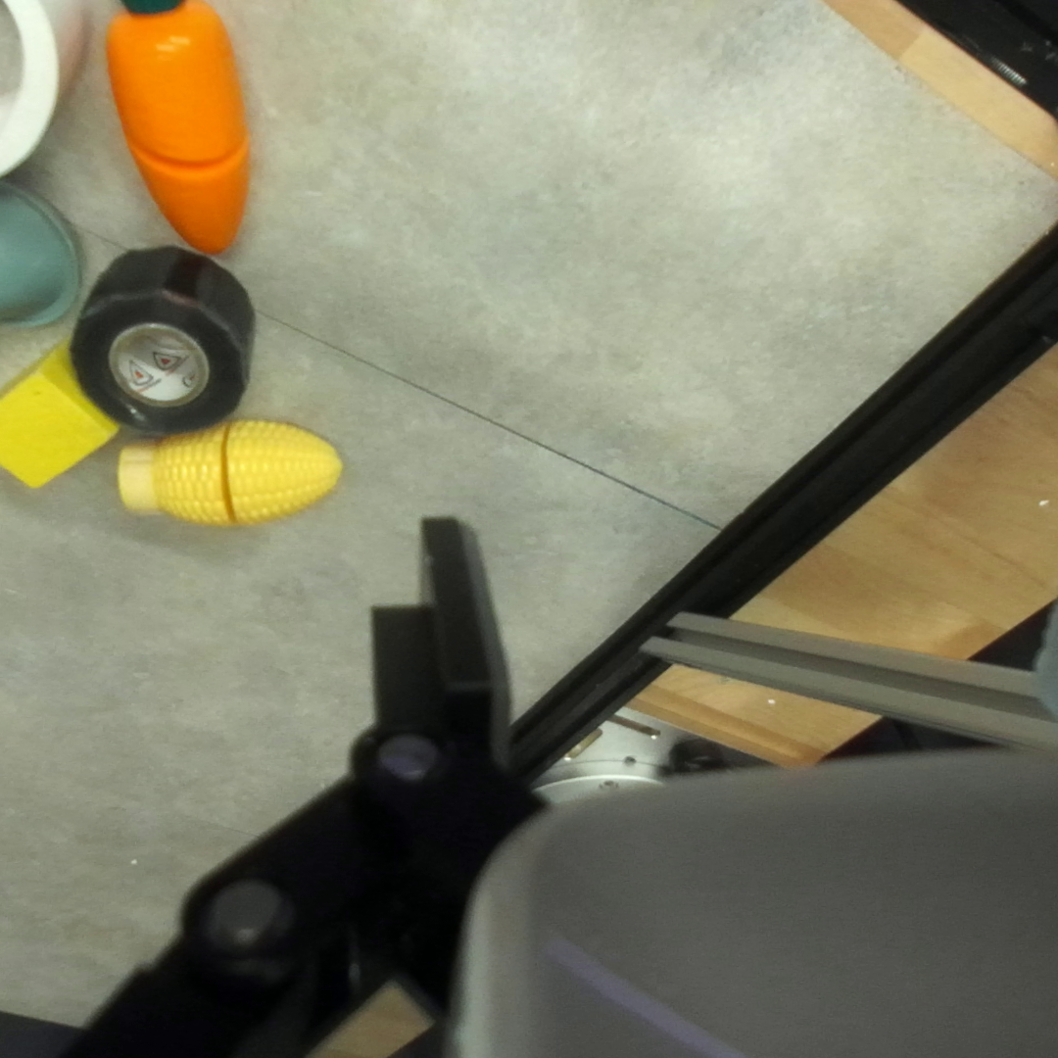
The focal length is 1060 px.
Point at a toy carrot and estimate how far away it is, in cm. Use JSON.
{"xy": [199, 177], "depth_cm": 29.1}
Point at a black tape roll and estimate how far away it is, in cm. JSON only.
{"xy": [167, 321], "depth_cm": 32.2}
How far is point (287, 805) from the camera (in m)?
0.562
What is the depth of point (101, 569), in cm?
44.2
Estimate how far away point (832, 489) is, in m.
0.380
